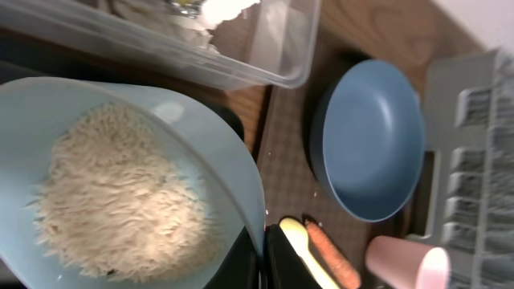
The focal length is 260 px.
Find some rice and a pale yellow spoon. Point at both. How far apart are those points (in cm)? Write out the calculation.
Rice: pixel (125, 225), depth: about 12.3 cm
Pale yellow spoon: pixel (295, 231), depth: about 31.2 cm
Offset across the image: about 12.5 cm
Depth offset = 31.2 - 12.3 = 18.9 cm
Total distance = sqrt(offset across the image^2 + depth offset^2) = sqrt(12.5^2 + 18.9^2) = 22.7 cm
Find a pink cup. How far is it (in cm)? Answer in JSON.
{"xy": [409, 264], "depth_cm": 32.9}
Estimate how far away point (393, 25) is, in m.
0.42
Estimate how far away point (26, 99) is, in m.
0.09
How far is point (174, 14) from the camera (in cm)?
20.3
